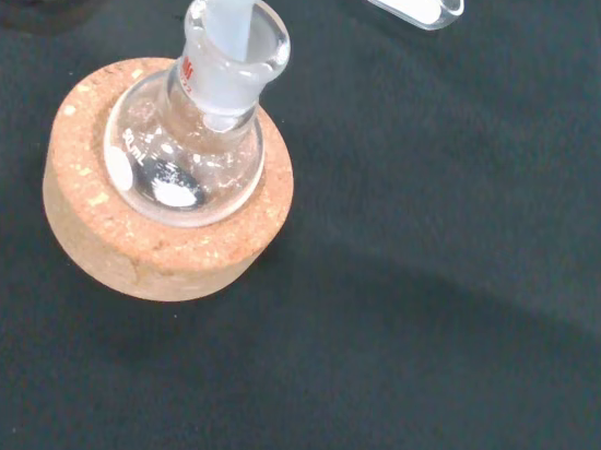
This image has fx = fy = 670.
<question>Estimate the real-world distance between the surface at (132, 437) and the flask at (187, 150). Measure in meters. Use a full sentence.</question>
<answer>The flask at (187, 150) lies at a distance from the surface at (132, 437) of about 0.087 meters.</answer>
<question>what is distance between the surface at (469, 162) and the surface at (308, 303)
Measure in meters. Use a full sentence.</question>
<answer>The straight-line distance between the surface at (469, 162) and the surface at (308, 303) is 0.119 meters.</answer>
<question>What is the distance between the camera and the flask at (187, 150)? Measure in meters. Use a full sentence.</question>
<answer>The picture puts the flask at (187, 150) at a depth of 0.193 meters.</answer>
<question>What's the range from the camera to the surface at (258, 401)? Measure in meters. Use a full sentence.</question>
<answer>The surface at (258, 401) appears at a camera distance of 0.221 meters.</answer>
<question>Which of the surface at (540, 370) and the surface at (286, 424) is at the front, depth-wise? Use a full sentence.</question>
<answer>Of the surface at (540, 370) and the surface at (286, 424), the camera is closer to the surface at (286, 424).</answer>
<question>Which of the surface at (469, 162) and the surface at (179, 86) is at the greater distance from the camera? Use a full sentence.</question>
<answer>Of the surface at (469, 162) and the surface at (179, 86), the one sitting further away is the surface at (469, 162).</answer>
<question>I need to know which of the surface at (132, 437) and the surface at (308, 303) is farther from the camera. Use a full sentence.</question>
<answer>When the surface at (132, 437) and the surface at (308, 303) are compared by camera distance, the farther is the surface at (308, 303).</answer>
